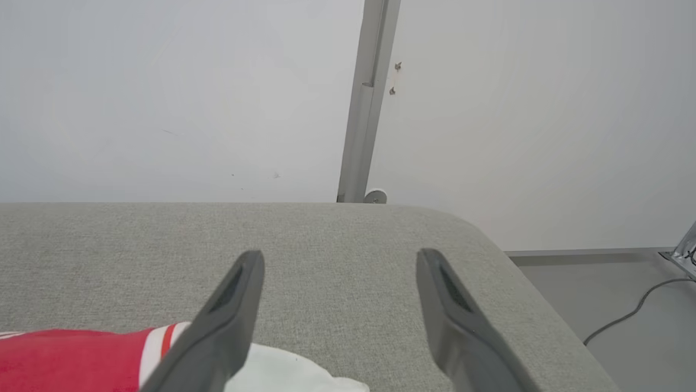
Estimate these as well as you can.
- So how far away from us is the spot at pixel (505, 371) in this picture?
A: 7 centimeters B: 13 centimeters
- A
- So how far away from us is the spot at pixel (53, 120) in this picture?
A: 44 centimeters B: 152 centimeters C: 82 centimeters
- A
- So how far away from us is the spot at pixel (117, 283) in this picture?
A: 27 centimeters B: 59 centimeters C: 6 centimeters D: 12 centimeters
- A
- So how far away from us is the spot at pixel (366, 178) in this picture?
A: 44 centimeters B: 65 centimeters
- B
